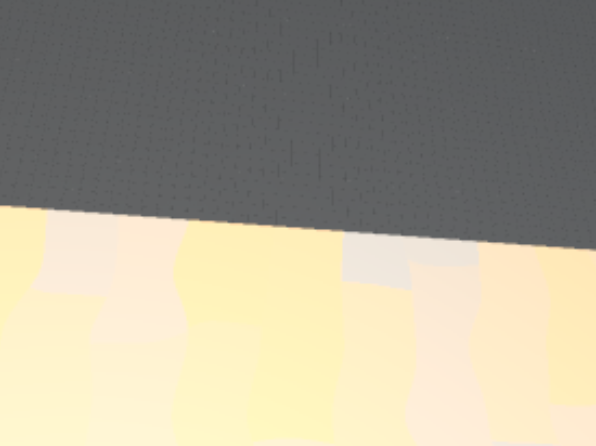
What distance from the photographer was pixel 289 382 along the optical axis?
383 mm

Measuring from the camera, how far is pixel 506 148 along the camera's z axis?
1436 millimetres

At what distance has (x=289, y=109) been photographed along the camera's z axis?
4.676 feet

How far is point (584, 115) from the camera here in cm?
151.0

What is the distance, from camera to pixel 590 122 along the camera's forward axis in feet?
4.928
